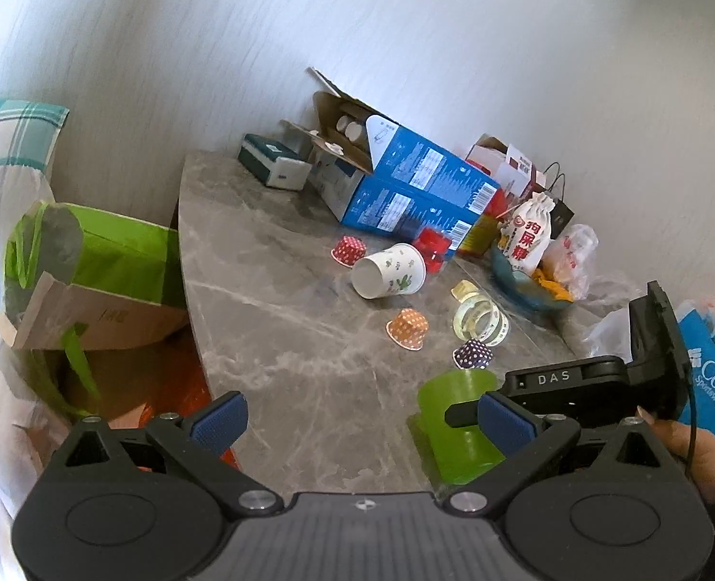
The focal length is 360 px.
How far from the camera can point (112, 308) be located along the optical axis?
13.52 inches

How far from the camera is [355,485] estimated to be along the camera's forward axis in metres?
0.22

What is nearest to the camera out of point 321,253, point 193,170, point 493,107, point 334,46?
point 321,253

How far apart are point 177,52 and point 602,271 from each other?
1.05 metres

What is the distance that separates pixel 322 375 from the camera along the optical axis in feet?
0.96

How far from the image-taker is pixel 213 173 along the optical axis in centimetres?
55.7

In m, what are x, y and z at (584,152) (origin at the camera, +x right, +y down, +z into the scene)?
(0.780, -0.490, 0.987)

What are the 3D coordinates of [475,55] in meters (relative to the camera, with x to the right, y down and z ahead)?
(0.298, -0.607, 0.736)

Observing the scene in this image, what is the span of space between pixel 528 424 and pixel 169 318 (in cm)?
46.4

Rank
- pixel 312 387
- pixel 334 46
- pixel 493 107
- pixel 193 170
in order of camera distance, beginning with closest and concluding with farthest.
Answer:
pixel 312 387 → pixel 193 170 → pixel 334 46 → pixel 493 107

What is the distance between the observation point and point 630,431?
7.2 cm

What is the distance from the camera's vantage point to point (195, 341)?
26.0cm

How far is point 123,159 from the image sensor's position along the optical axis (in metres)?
0.56

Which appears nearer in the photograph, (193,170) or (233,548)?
(233,548)

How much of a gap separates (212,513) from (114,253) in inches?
14.68

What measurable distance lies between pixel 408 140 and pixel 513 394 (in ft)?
1.51

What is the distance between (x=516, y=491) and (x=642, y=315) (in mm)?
211

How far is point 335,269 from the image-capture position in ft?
1.53

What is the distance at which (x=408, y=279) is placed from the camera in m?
0.43

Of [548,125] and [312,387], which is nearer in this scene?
[312,387]

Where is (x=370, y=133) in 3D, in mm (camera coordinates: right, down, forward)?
(20, -242, 516)

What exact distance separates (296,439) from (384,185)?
46.2cm
